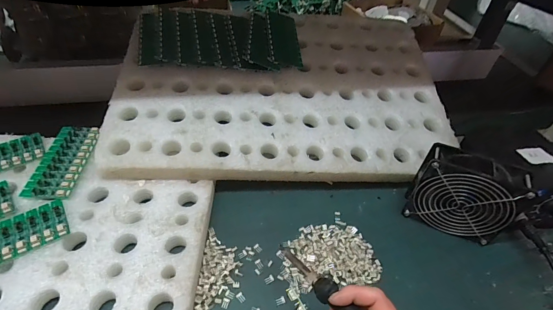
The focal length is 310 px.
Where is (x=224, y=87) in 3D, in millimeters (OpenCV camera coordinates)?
(-88, -113, 517)

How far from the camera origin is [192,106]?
0.483 m

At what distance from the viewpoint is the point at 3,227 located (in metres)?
0.372

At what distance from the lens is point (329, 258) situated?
403 millimetres

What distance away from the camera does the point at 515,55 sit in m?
0.955

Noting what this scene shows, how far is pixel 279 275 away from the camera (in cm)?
39.1

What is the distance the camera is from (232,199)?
469 millimetres

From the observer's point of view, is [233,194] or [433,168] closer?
[433,168]

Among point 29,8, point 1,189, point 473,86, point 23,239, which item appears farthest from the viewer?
point 473,86

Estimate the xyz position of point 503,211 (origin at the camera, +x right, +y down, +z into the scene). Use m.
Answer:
(0.285, 0.071, 0.393)

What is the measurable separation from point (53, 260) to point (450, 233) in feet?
1.688

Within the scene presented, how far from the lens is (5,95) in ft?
2.116

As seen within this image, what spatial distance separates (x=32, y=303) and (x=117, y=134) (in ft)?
0.728

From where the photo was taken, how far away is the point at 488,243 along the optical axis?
438mm

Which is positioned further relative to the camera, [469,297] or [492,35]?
[492,35]

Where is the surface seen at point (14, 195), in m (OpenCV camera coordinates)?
(-0.351, 0.054, 0.407)

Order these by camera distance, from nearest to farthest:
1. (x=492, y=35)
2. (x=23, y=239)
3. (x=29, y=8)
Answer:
1. (x=23, y=239)
2. (x=29, y=8)
3. (x=492, y=35)

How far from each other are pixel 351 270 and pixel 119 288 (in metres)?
0.275

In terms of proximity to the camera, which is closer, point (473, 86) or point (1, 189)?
point (1, 189)

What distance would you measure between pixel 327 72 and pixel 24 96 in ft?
2.159

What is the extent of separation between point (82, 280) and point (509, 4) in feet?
2.801

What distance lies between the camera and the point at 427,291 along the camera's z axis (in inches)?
15.47

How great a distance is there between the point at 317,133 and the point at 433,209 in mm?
198
